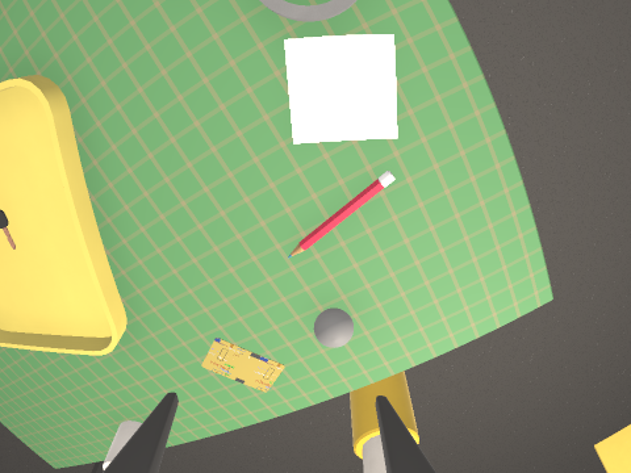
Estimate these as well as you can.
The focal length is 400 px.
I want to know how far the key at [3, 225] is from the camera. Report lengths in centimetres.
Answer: 36.2 cm.
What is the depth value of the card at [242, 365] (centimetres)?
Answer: 44.5 cm.
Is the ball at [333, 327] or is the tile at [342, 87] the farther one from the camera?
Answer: The ball.
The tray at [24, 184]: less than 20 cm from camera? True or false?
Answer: False.
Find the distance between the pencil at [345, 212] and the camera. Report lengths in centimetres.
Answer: 35.1 cm.
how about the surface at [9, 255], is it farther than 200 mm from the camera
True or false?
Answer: True.
